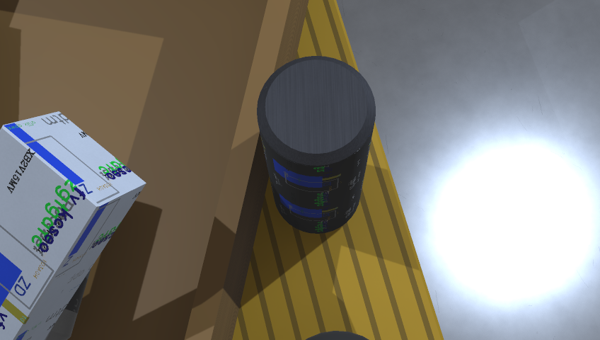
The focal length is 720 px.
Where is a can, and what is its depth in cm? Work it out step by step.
Location: (316, 140)
Endpoints: (262, 144), (369, 144)
Size in pixels = 369 − 262 = 107 px
True size ≈ 4.8 cm
Distance = focal length × true size ÷ size in pixels = 720 × 4.8 ÷ 107 = 32.3 cm
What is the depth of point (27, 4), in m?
0.488
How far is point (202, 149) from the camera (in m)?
0.452
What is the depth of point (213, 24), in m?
0.480
